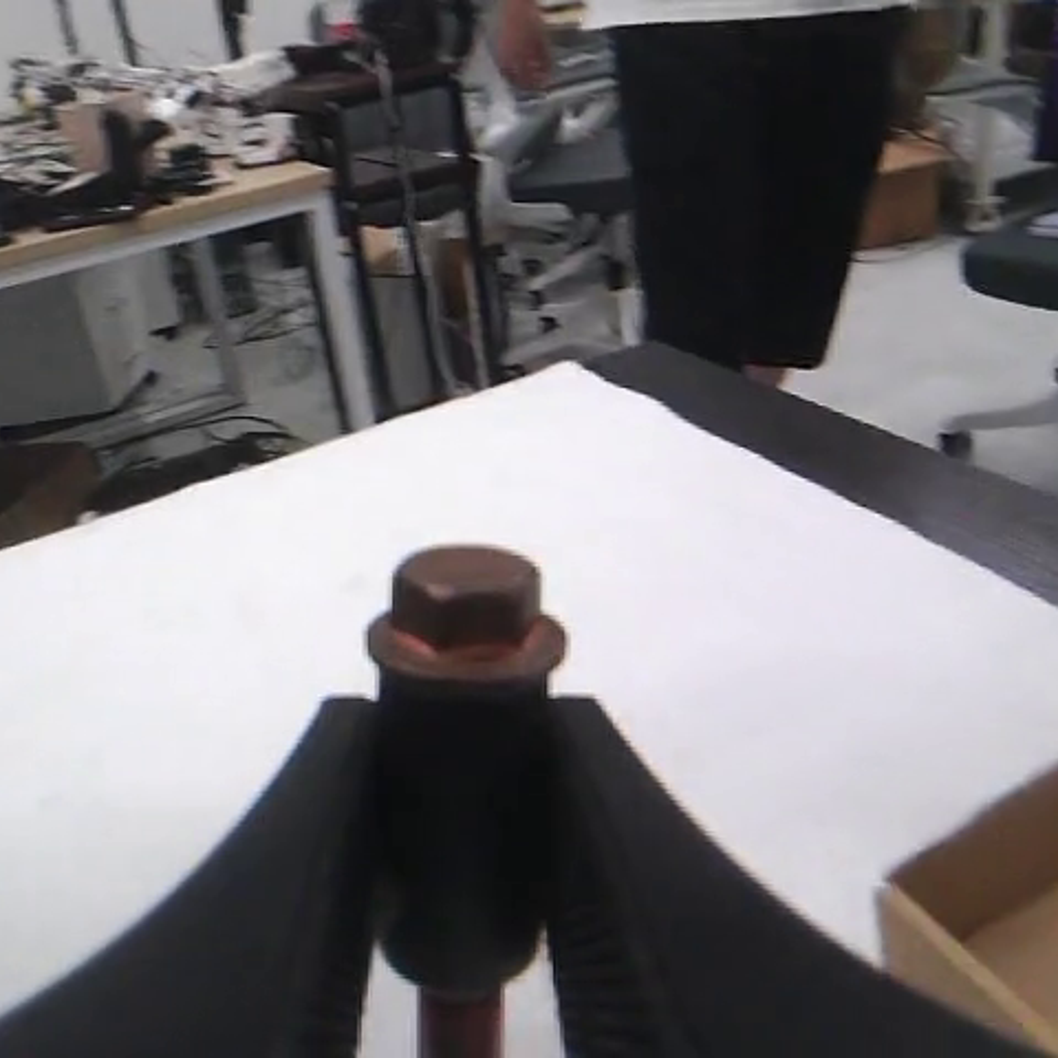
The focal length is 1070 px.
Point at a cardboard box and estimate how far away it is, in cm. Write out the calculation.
Location: (907, 197)
Opposite edges: (898, 242), (914, 137)
Span in pixels = √((914 - 898)² + (242 - 137)²) = 106 px
Physical span ≈ 31.5 cm
Depth = focal length × physical span / span in pixels = 1070 × 31.5 / 106 = 318.0 cm
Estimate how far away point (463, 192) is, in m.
2.174
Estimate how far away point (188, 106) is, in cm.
187.6
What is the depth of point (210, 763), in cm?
45.4
